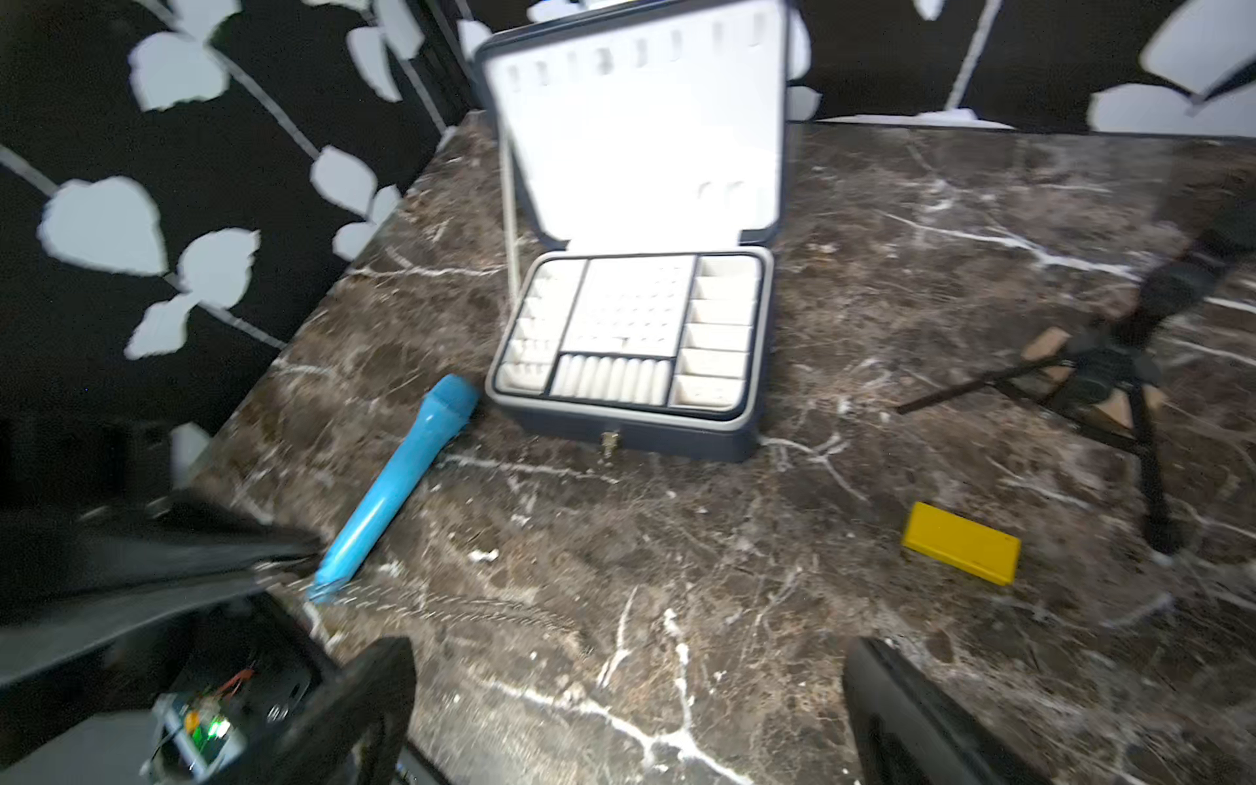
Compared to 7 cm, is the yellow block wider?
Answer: no
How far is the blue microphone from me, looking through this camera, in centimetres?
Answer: about 43.5 cm
